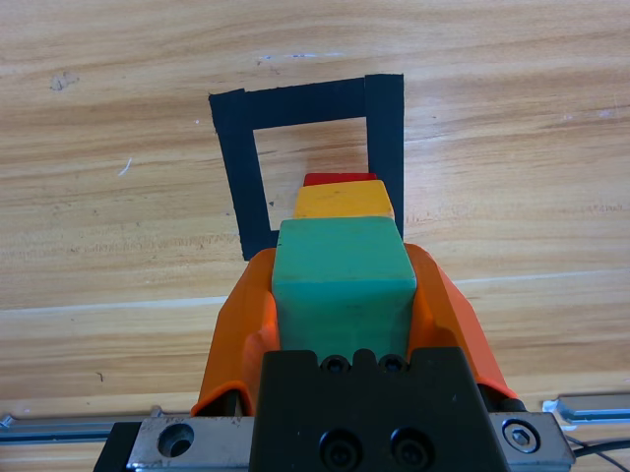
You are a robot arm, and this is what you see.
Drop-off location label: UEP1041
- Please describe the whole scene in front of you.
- I'm looking down at a light wooden surface with a black four-sided outline on it. A green block is between my orange gripper fingers, and yellow and red blocks are lined up beyond it. The black and metal parts of my gripper show along the bottom of the view.
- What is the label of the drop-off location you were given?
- The drop-off location label is UEP1041.
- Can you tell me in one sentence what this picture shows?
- My gripper's orange fingers are around a green block, with a yellow block and a red block beyond it near a black outline on a wooden surface.
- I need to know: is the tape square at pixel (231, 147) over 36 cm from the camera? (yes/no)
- No.
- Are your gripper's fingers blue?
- No, they're orange.
